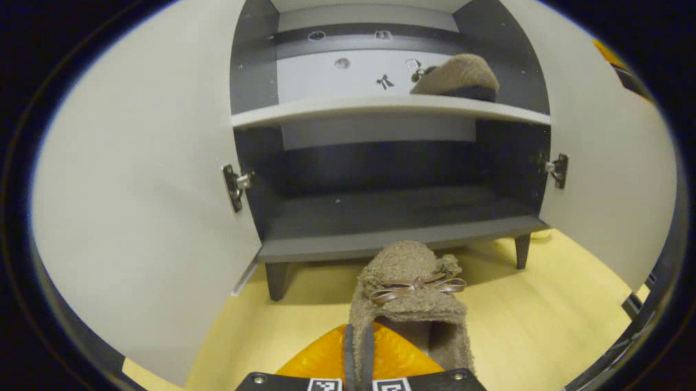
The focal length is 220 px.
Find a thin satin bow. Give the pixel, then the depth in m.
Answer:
(417, 286), 0.152 m

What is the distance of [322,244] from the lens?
0.974 feet

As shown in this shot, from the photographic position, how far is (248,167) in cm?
28.8

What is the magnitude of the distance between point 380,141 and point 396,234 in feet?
0.953

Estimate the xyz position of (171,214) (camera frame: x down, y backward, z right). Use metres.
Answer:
(0.012, -0.129, -0.137)

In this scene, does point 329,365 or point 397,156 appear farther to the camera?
point 397,156

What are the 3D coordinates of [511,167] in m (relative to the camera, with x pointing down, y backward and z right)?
(-0.079, -0.378, 0.352)

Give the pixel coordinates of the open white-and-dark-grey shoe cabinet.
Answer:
(386, 109)

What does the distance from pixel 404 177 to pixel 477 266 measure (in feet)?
0.985

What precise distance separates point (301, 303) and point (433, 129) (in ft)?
1.725

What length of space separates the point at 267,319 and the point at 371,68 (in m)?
0.662

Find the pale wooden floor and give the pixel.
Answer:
[530,309]

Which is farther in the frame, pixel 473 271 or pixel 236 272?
pixel 473 271

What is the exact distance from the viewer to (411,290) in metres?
0.148

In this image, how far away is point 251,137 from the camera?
0.307 m

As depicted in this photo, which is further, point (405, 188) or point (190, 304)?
point (405, 188)

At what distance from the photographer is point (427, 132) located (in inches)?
19.84

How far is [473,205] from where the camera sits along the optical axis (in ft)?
1.260

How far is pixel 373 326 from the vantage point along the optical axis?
12.7cm

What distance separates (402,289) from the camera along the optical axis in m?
0.149
